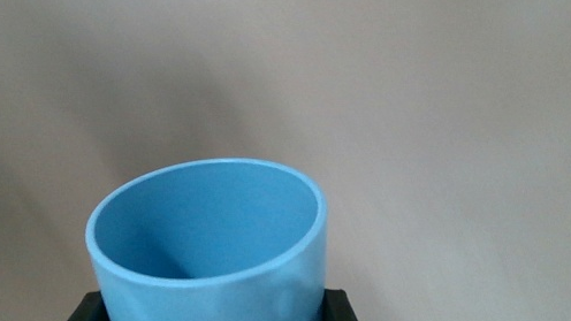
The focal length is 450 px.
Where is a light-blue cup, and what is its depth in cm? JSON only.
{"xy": [206, 249], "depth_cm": 17.5}
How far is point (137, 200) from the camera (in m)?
0.159
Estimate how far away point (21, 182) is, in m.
0.342
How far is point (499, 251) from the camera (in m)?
0.300
